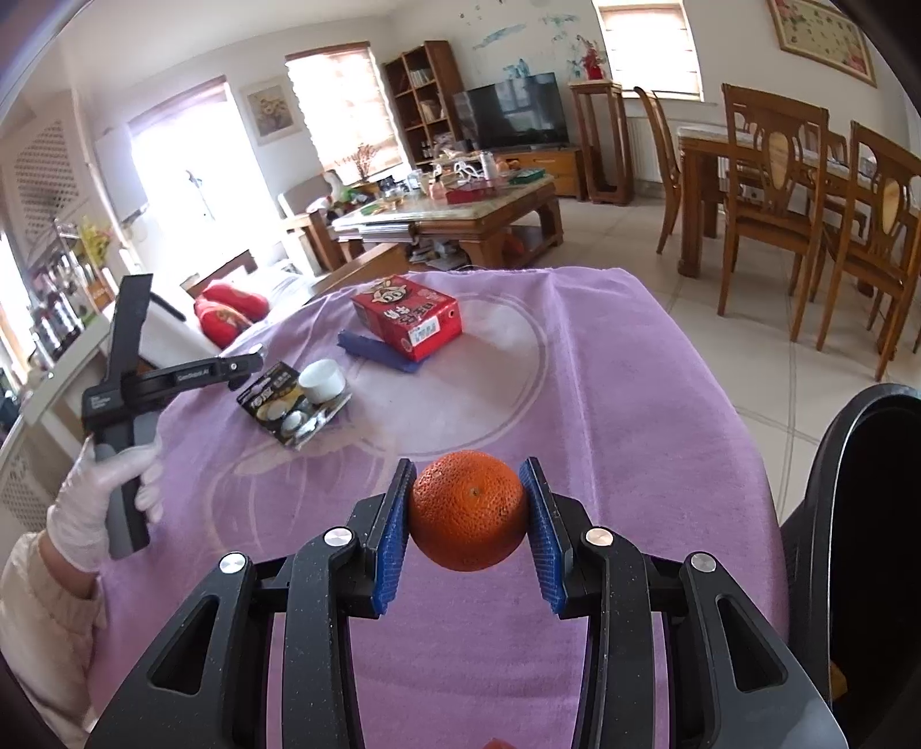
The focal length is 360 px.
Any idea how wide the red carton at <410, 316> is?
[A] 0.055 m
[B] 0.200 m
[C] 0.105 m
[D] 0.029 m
[A]

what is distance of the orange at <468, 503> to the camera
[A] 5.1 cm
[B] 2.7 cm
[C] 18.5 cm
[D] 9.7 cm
[D]

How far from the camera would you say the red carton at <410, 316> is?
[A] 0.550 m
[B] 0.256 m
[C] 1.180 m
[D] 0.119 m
[B]

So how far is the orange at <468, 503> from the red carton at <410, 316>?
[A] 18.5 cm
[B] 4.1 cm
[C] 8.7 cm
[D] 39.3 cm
[A]

